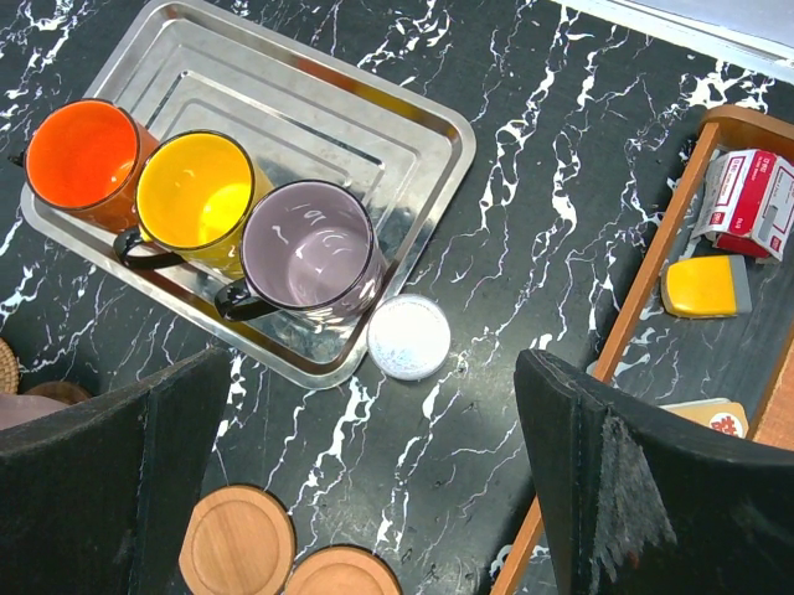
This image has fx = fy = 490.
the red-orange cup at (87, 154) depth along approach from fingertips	26 centimeters
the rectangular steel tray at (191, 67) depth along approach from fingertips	38 centimeters
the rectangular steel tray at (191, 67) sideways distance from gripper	18 centimeters left
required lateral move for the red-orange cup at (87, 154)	left
